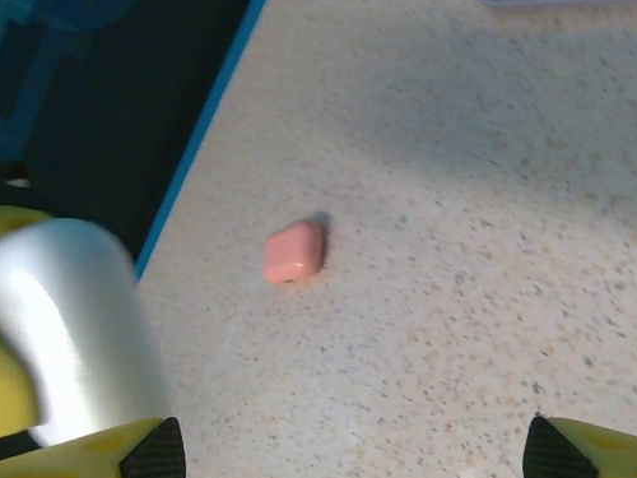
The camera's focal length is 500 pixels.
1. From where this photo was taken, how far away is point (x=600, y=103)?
23.9cm.
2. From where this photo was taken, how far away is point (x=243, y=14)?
69.2cm.
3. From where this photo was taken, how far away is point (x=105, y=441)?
8.0cm.
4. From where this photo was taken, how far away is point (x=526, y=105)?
27.3cm.
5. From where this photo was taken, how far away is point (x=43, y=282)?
10.6cm.
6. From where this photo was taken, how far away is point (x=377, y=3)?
42.5cm.
